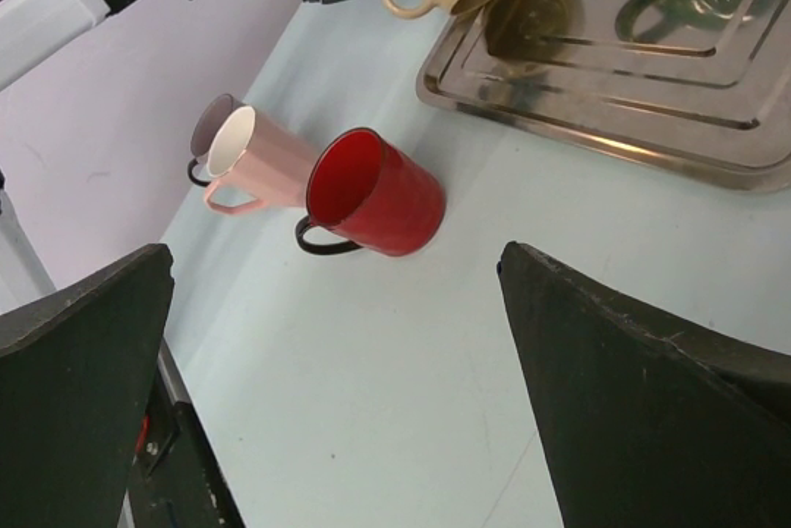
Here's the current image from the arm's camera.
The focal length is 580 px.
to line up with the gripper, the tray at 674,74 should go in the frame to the left.
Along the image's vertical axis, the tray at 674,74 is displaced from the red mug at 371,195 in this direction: up.
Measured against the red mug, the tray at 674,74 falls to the right in the image.
